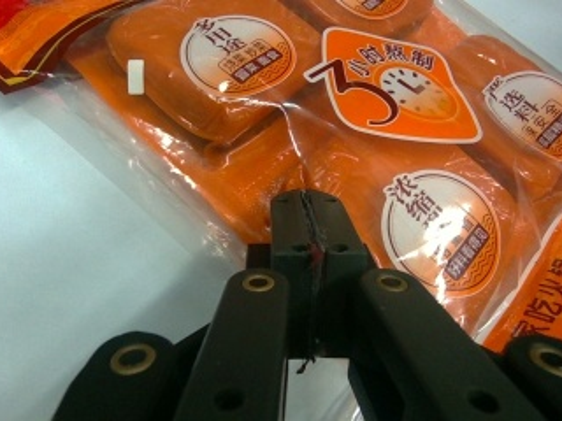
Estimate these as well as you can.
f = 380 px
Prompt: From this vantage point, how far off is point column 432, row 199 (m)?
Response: 0.094 meters

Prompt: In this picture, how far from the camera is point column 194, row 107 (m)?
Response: 0.101 meters

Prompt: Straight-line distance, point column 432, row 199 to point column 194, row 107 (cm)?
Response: 6.5 centimeters

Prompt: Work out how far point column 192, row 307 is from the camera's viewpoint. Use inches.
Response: 4.2 inches

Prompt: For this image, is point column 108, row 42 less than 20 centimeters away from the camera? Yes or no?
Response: Yes

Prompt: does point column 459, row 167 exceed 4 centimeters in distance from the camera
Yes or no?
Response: Yes

